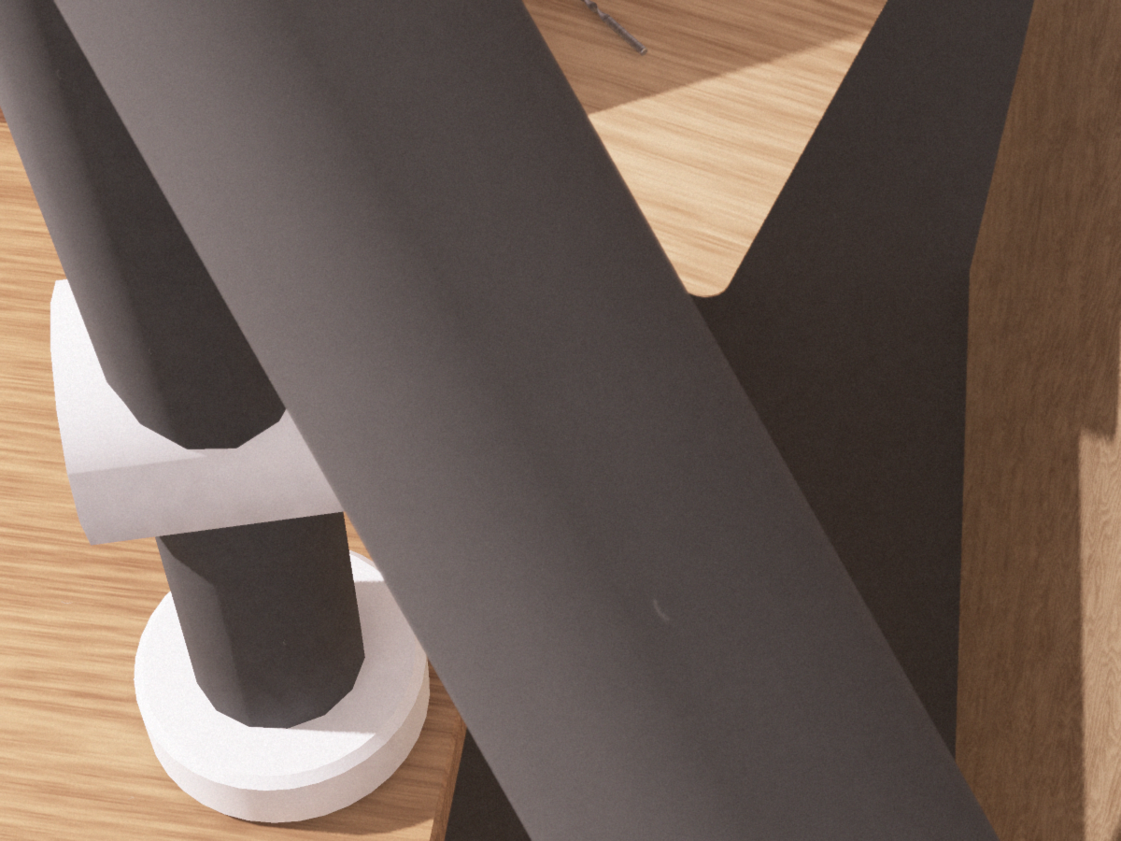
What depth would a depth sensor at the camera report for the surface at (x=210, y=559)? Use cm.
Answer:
~67.5 centimetres
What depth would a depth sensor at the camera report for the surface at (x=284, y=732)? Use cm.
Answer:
~76.5 centimetres
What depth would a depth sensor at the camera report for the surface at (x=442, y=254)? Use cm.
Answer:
~29.8 centimetres
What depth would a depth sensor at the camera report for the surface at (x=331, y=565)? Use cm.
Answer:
~70.8 centimetres
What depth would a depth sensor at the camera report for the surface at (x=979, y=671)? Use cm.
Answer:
~160.3 centimetres
